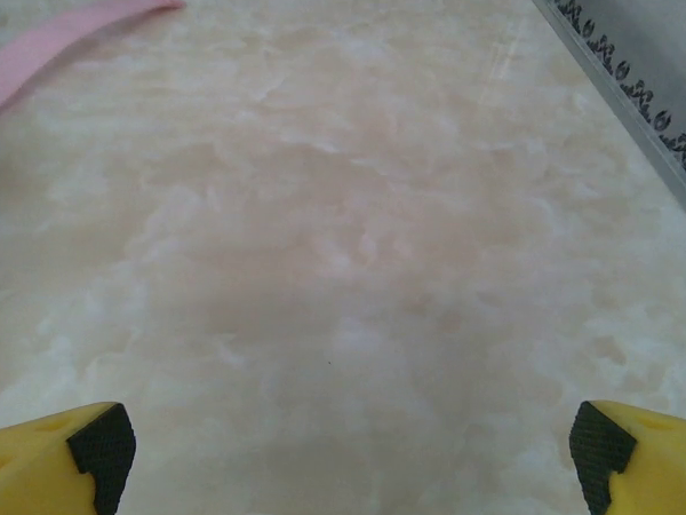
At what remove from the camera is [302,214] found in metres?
0.216

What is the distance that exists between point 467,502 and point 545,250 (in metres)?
0.120

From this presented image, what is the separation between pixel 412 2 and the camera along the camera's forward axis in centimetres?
32.7

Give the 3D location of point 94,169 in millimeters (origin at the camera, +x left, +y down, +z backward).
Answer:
(123, -43, -224)

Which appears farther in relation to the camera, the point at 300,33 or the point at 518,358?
the point at 300,33

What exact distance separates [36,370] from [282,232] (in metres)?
0.111

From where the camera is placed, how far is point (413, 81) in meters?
0.277

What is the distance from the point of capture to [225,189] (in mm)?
222

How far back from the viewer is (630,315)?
7.80 inches

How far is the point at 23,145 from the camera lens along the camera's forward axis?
0.751ft

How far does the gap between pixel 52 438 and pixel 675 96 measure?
395 mm

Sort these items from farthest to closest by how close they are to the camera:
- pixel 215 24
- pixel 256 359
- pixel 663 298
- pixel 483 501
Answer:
pixel 215 24
pixel 663 298
pixel 256 359
pixel 483 501

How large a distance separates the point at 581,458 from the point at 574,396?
0.322ft

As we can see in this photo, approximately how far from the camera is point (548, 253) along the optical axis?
213mm

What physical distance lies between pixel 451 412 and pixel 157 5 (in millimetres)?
313

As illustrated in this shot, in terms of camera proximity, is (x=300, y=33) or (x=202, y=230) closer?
(x=202, y=230)

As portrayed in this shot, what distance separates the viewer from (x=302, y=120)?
0.252 m

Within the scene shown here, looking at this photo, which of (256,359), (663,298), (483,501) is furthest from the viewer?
(663,298)

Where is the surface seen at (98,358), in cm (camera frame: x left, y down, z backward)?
(9.4, 3.9, -17.4)

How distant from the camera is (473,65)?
290mm

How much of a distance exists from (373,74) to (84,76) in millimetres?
170

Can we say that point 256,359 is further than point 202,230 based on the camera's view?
No

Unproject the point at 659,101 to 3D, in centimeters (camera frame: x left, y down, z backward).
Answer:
(-23.2, -11.5, -32.2)
